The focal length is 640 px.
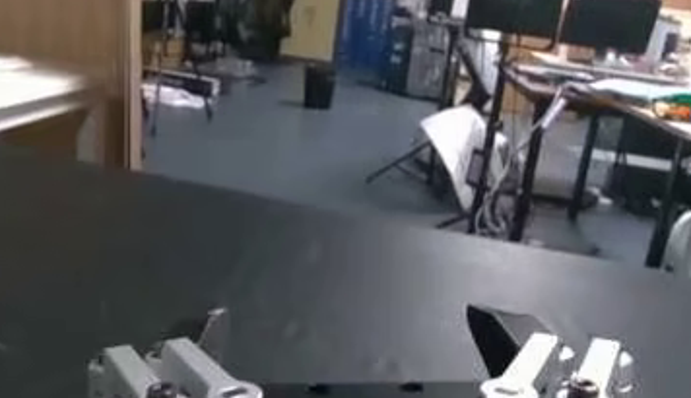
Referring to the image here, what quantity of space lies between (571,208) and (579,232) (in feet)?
0.826

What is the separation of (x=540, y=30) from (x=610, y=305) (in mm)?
1725

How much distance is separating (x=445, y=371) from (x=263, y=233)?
221 mm

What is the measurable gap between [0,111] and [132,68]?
245 millimetres

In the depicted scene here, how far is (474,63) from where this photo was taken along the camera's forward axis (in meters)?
3.739

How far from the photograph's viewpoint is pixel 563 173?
3886mm

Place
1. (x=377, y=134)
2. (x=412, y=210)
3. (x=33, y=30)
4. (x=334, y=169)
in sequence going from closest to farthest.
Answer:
(x=33, y=30)
(x=412, y=210)
(x=334, y=169)
(x=377, y=134)

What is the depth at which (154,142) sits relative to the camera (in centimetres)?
367.5

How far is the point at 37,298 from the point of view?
1.354 ft

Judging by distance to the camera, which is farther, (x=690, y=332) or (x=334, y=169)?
(x=334, y=169)

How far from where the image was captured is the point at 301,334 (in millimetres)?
416

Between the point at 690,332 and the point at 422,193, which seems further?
the point at 422,193

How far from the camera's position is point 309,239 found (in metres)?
0.558

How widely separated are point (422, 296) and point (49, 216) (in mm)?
320

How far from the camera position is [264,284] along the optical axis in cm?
47.5

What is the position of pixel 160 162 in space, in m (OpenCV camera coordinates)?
(-0.994, -0.199, 3.377)

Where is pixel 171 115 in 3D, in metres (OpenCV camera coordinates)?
(-1.198, -0.575, 4.332)

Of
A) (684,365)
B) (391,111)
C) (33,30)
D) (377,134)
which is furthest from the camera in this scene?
(391,111)

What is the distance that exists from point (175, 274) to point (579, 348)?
29.0 centimetres

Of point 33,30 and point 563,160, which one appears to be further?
point 563,160

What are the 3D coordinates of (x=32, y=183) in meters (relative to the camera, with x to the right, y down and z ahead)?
(-0.300, -0.015, 0.598)

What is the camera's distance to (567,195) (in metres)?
3.548

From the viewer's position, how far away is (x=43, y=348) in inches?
14.35
